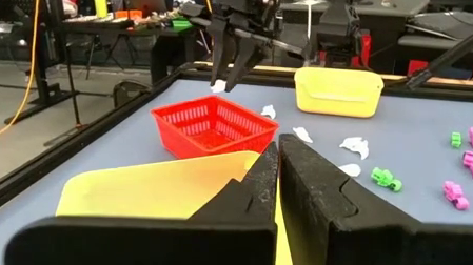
> Check whether the red plastic basket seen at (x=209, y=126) sits less than 250 millimetres away from the jaw tips. Format: JSON
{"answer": false}
